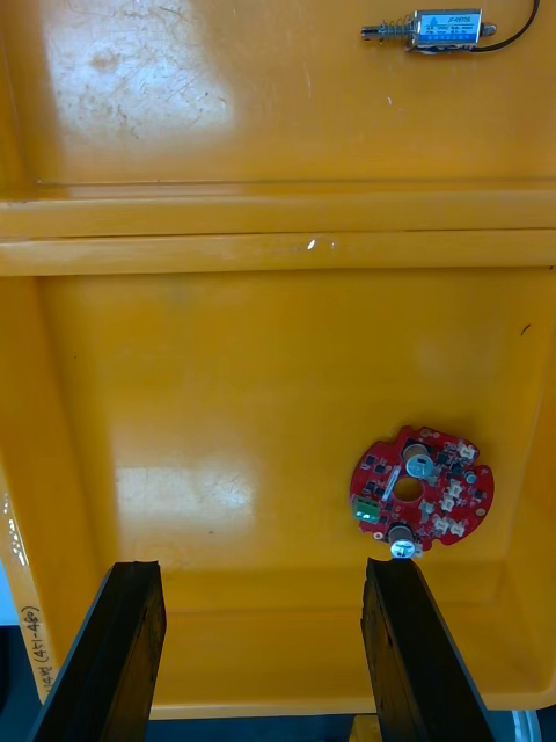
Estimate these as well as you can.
Is the round red circuit board more than 5 cm wide, edge to edge?
A. No
B. Yes
=> B.
Need the closer of the round red circuit board and the yellow bin to the camera.
A. the round red circuit board
B. the yellow bin
=> B.
